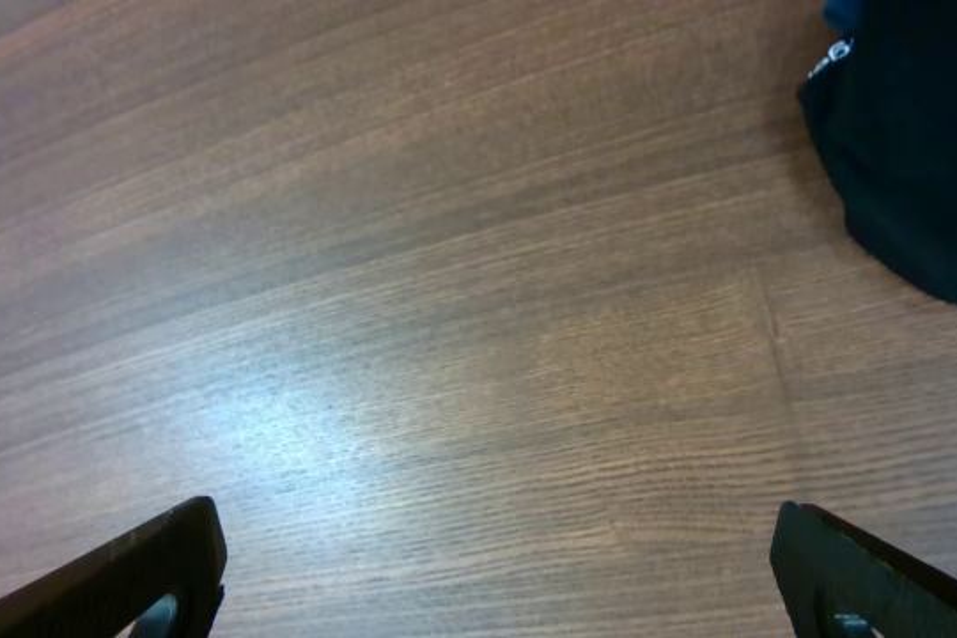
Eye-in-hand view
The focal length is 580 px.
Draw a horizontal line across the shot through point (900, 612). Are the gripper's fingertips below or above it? above
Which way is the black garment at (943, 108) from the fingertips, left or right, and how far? 15.2 centimetres to the right
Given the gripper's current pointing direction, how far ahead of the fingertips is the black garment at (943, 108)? 14.2 centimetres
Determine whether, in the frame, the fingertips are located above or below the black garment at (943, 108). below
